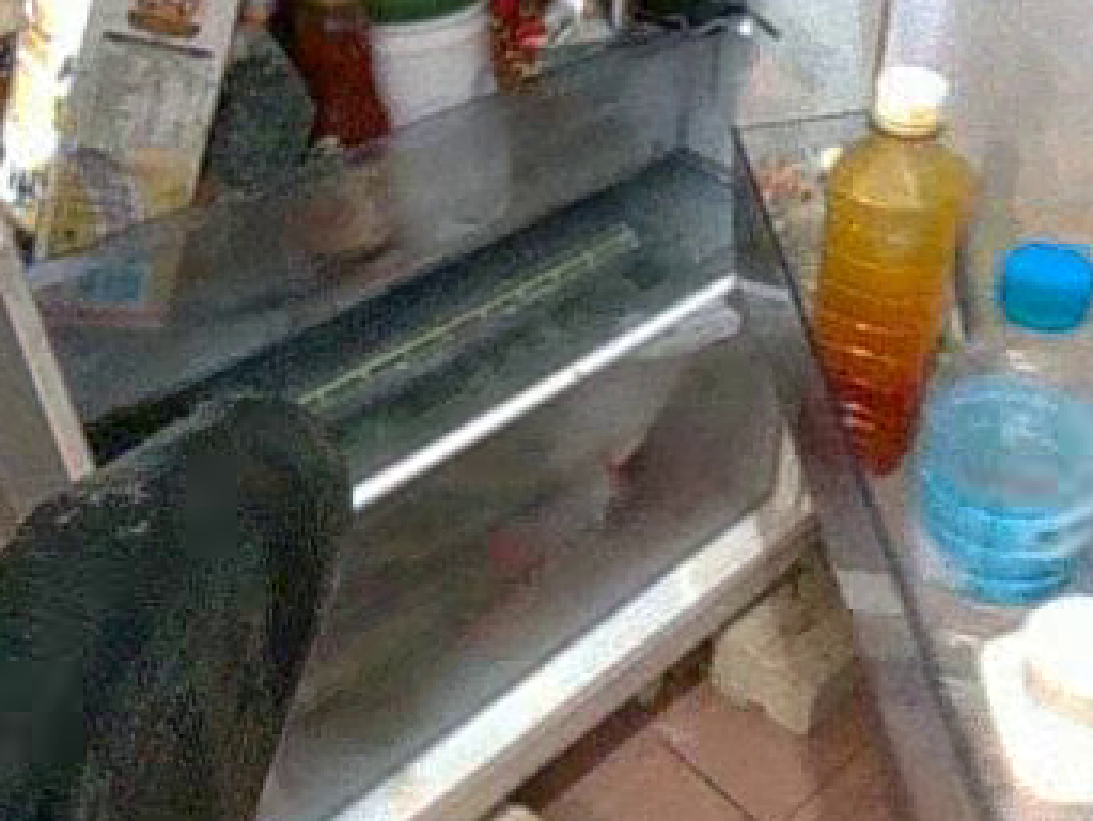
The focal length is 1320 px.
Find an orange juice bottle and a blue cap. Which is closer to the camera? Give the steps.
Orange juice bottle: pixel (899, 194), depth ≈ 53.4 cm
Blue cap: pixel (1049, 277), depth ≈ 43.2 cm
Compare the depths: 43.2 < 53.4
Closer to the camera: blue cap
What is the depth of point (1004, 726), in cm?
41.7
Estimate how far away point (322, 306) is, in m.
0.75
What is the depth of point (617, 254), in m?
0.85
